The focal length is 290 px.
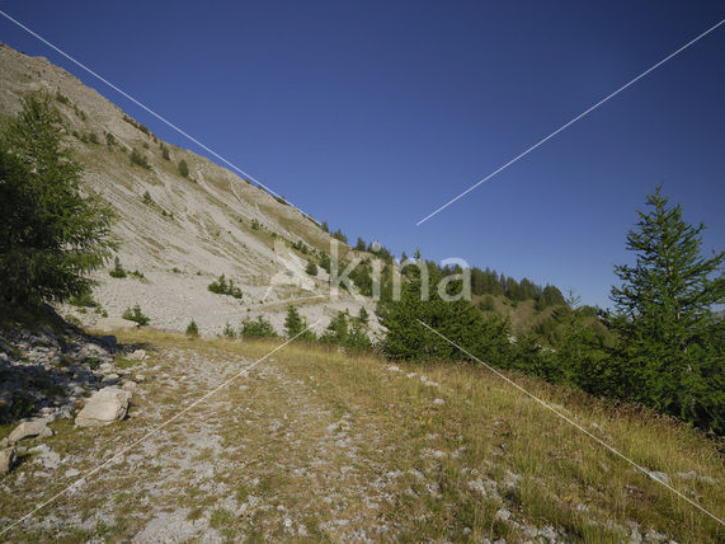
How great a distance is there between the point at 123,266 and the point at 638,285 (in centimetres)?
4316

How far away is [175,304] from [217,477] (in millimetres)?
29995

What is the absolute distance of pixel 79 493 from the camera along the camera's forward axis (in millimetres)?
4808

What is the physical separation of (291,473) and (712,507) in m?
6.83

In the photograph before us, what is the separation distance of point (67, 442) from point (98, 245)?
29.6ft

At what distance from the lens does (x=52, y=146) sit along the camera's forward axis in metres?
11.4

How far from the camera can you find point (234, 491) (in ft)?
16.8

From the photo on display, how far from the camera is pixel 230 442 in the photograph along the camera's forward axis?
22.9 feet

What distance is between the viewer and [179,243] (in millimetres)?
46774

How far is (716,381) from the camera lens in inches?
365

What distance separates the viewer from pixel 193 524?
4302 millimetres

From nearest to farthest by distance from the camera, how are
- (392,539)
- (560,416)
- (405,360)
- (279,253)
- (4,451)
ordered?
1. (392,539)
2. (4,451)
3. (560,416)
4. (405,360)
5. (279,253)

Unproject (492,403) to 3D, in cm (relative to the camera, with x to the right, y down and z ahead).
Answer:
(414, 419, 928)

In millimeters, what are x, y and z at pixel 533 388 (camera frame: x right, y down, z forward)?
(6391, 4330, 10791)

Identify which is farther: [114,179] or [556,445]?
[114,179]

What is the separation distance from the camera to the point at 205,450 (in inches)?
260

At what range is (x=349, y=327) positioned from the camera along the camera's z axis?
4243 cm

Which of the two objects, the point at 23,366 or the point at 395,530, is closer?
the point at 395,530

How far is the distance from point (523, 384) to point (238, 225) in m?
72.0

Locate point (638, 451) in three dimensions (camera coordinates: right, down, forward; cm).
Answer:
(582, 379, 606)

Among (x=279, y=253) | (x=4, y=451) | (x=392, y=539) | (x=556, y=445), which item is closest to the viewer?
(x=392, y=539)

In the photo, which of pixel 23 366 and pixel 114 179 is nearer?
pixel 23 366

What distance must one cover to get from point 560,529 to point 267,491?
14.9 feet
